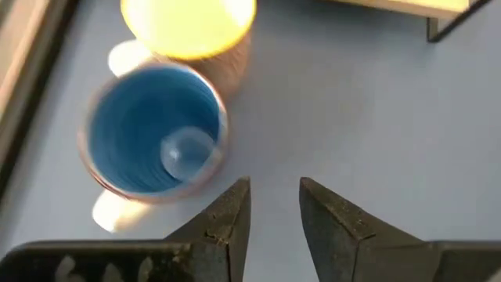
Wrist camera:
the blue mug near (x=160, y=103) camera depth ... 0.18 meters
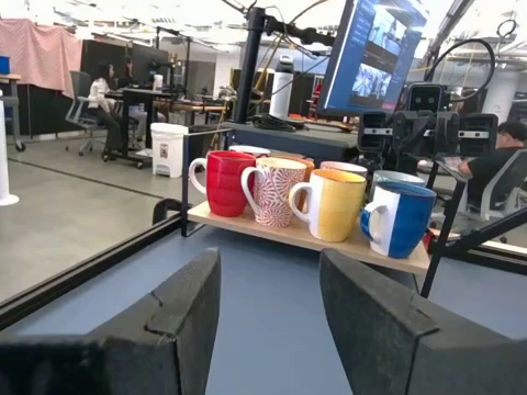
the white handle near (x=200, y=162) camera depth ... 0.64 meters
